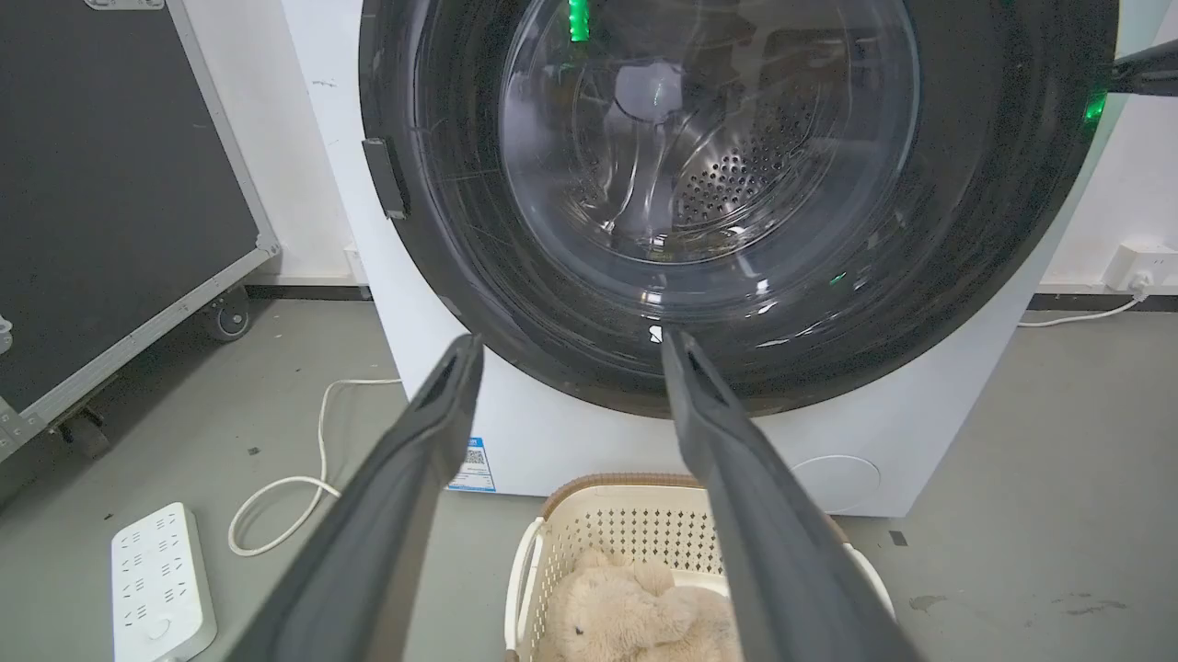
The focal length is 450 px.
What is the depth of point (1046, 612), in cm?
47.4
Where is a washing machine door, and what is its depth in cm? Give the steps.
Pixel: (994, 230)
Edge pixels: (383, 208), (1057, 208)
Size in pixels = 1057 - 383 = 674 px
Actual size ≈ 48.1 cm
Depth = focal length * actual size / size in pixels = 450 * 48.1 / 674 = 32.1 cm
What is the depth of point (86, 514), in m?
0.67
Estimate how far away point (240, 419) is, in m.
0.83
